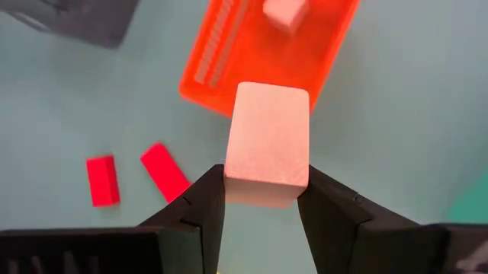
**Question:** Numbering the items starting from the image's right edge, which gets number 1, the pale pinkish-tan block at (267, 159) or the red block at (165, 172)?
A) the red block B) the pale pinkish-tan block
**Answer:** B)

**Question:** Starting at the camera, which would the arm touch after the longer straight move, the red block at (165, 172) or the pale pinkish-tan block at (267, 159)?
A) the red block B) the pale pinkish-tan block
**Answer:** A)

**Question:** If you sort the red block at (165, 172) and the pale pinkish-tan block at (267, 159) by negative x ascending, which is at index 0, the red block at (165, 172) or the pale pinkish-tan block at (267, 159)?
A) the red block B) the pale pinkish-tan block
**Answer:** B)

